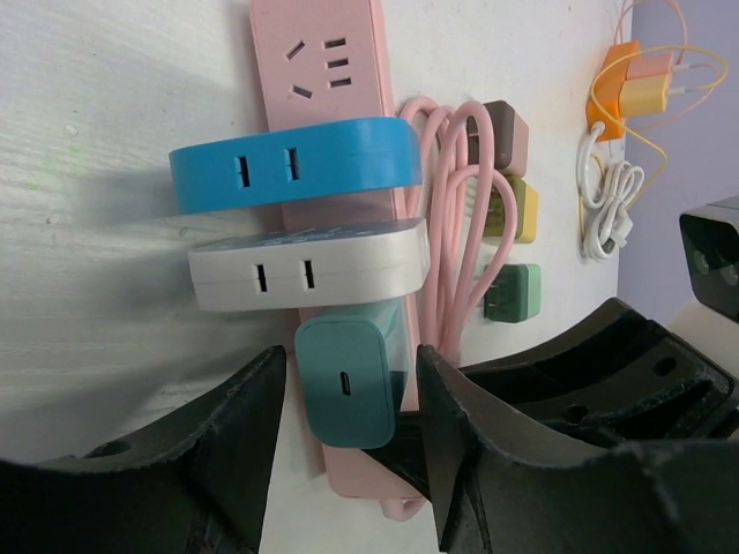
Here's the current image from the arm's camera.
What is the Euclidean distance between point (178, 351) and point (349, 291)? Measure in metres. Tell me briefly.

~0.073 metres

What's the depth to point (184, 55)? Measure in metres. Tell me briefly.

Roughly 0.146 metres.

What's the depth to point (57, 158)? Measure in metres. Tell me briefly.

The depth is 0.121 metres.

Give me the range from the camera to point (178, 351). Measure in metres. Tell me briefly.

Roughly 0.149 metres.

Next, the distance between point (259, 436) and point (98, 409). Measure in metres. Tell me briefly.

Around 0.057 metres.

